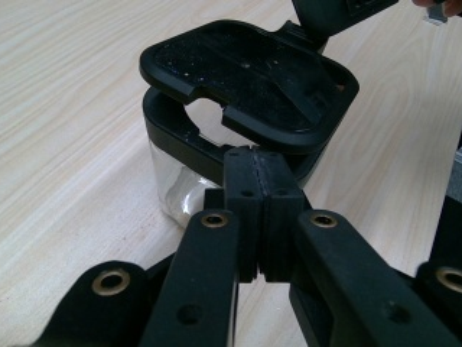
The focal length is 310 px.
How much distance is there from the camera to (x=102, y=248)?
0.175 meters

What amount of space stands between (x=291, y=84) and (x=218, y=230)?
0.081 meters

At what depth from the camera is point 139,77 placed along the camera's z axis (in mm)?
258

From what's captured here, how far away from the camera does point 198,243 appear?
67mm

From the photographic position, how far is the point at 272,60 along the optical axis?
137 millimetres

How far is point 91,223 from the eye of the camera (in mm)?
182

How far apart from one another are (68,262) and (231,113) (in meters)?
0.125

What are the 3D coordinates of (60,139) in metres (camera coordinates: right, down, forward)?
(-0.118, -0.023, 0.214)

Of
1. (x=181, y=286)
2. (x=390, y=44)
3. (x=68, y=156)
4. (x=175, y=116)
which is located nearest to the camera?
(x=181, y=286)

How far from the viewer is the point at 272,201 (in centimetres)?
8.0

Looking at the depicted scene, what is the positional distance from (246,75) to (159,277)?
8.9 centimetres

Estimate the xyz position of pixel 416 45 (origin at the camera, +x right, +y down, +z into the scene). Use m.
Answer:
(0.196, -0.135, 0.329)

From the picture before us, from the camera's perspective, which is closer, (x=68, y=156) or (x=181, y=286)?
(x=181, y=286)

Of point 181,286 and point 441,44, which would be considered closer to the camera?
point 181,286

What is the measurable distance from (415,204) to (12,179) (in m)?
0.263

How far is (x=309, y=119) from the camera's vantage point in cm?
12.0

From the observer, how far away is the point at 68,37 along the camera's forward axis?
11.06 inches

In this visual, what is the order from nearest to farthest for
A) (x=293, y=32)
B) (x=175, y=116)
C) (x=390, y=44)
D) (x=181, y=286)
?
(x=181, y=286) < (x=175, y=116) < (x=293, y=32) < (x=390, y=44)

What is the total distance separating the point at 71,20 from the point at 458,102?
36.7 centimetres

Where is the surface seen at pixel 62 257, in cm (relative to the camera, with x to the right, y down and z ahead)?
(-9.2, 4.6, 16.9)

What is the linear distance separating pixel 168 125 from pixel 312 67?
0.069m

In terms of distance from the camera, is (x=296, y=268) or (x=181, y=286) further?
(x=296, y=268)

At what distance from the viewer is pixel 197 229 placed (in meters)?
0.072
